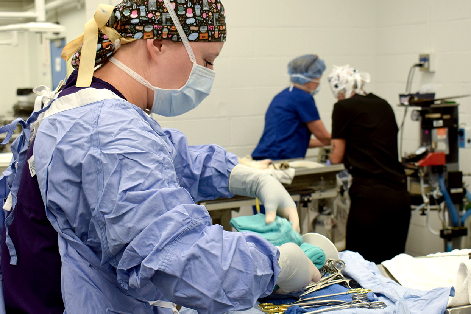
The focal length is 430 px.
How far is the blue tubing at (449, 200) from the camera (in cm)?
281.2
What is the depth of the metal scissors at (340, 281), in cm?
124.2
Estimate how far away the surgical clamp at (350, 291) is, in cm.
118.8
